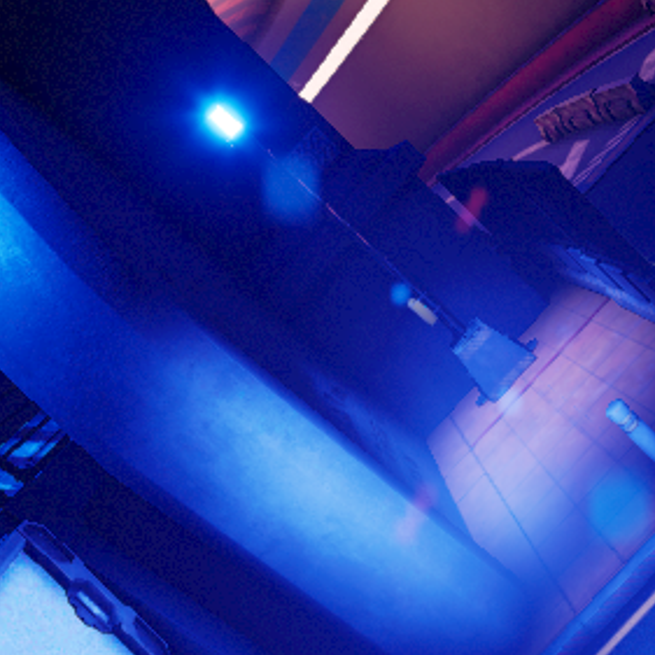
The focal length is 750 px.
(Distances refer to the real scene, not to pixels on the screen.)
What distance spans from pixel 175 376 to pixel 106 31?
8167 mm

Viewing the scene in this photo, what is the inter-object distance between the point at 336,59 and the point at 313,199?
102 ft

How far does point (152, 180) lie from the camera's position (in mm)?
13216

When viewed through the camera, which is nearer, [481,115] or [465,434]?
[465,434]

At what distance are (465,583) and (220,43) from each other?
9.62 metres

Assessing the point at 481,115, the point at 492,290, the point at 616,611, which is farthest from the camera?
the point at 481,115

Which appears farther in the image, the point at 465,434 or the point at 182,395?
the point at 465,434

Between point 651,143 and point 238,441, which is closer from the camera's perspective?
point 238,441

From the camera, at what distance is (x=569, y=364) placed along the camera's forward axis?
1088 centimetres

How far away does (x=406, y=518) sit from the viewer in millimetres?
7300

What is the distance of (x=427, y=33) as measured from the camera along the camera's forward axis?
35.6 m

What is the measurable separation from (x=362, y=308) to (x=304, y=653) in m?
6.31

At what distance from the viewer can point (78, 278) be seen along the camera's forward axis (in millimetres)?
7044

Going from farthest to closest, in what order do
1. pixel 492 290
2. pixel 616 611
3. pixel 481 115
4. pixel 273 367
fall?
pixel 481 115 > pixel 492 290 > pixel 273 367 > pixel 616 611

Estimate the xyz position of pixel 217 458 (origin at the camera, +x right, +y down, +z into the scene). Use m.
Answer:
(-0.93, 1.18, 6.93)

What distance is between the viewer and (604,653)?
656 cm

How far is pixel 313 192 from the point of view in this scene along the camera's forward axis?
12016mm

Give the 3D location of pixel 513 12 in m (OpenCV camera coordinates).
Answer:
(8.13, -13.49, 31.33)

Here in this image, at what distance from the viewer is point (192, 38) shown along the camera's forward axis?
42.1ft

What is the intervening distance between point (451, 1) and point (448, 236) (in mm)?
24300

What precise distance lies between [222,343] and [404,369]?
6.64m

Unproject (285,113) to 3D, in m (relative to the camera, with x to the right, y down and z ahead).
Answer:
(-0.61, -3.64, 13.04)

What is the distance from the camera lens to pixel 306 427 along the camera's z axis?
7.18m
